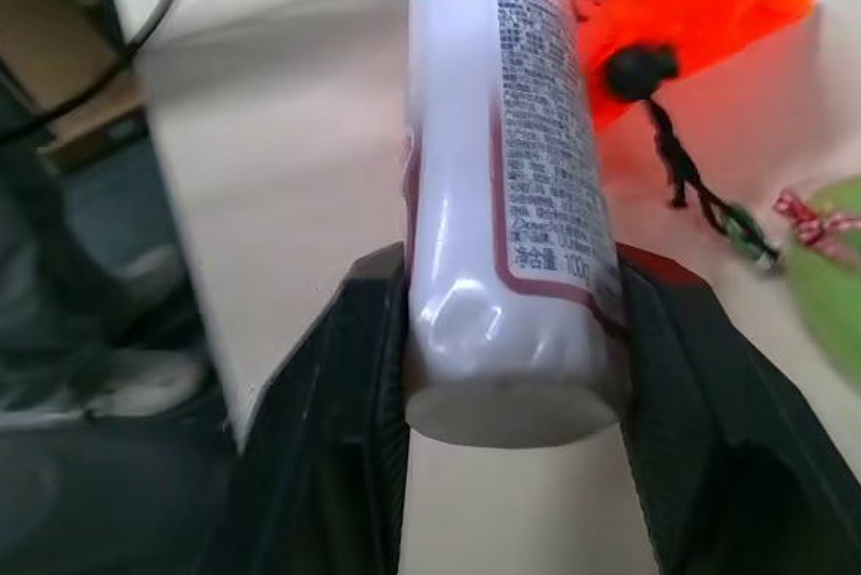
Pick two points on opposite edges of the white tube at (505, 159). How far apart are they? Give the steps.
Physical size ~ 3.0 cm
Opposite edges: (407, 159), (597, 159)
Size in the image = 597 - 407 = 190 px
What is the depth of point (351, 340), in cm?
6.8
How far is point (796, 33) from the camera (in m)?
0.244
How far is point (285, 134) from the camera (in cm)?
23.5
